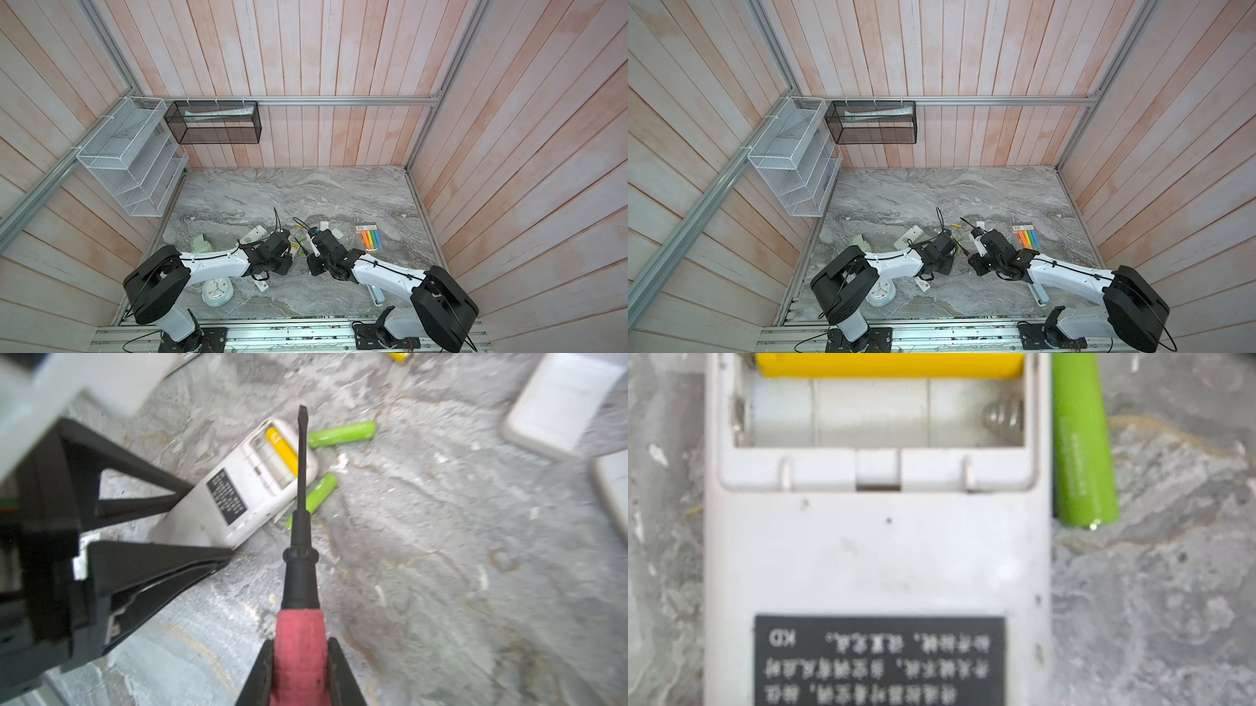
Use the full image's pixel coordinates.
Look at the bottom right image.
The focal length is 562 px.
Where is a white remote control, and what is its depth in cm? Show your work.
Pixel: (876, 542)
Edge pixels: (703, 617), (1050, 625)
Size in pixels = √((1050 − 703)² + (625 − 617)²) = 347 px
True size ≈ 5.1 cm
Distance = focal length × true size / size in pixels = 562 × 5.1 / 347 = 8.3 cm
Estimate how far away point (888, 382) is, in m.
0.093
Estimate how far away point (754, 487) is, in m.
0.084
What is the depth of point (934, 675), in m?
0.082
